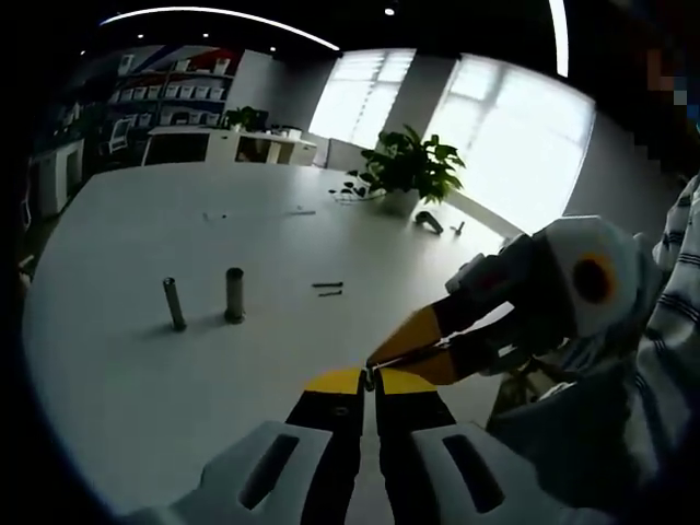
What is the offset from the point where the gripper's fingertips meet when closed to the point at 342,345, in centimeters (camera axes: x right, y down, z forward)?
(-3.1, 3.6, 15.8)

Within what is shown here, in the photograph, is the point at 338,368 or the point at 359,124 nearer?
the point at 338,368

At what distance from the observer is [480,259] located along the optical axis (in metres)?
0.13

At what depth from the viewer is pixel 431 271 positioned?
1.793 feet

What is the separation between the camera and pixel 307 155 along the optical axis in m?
2.94

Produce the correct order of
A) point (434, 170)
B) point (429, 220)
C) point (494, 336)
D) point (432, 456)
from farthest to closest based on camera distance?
point (429, 220) → point (434, 170) → point (494, 336) → point (432, 456)

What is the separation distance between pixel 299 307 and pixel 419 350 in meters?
0.21

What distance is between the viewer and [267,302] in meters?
0.28

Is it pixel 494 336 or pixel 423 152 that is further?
pixel 423 152

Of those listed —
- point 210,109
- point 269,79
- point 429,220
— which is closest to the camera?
point 429,220

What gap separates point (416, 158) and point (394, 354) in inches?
33.29

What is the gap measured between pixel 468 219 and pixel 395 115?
6.204ft

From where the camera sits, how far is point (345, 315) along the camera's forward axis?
0.32 metres

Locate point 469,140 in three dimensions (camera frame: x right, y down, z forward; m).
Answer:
(1.126, -1.378, 2.064)

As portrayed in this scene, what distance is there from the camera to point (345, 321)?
31.1 cm

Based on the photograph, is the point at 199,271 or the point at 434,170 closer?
the point at 199,271

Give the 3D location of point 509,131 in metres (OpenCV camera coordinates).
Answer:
(1.483, -1.407, 1.762)

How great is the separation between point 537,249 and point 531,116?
2.64 m

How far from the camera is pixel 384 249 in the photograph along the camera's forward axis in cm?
56.0

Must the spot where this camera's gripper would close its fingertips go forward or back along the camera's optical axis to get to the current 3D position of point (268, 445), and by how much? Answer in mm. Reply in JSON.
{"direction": "back", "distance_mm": 68}

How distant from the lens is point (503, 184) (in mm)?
1958

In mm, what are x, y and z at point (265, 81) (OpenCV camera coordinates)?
(-2156, -4003, 3441)

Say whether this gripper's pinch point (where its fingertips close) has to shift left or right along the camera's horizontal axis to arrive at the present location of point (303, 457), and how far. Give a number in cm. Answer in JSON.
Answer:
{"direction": "left", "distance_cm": 2.0}

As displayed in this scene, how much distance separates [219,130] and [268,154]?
1.05 m

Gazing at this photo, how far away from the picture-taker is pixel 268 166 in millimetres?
928

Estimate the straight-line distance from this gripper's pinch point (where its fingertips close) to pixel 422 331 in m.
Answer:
0.04

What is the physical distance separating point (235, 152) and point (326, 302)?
277.2cm
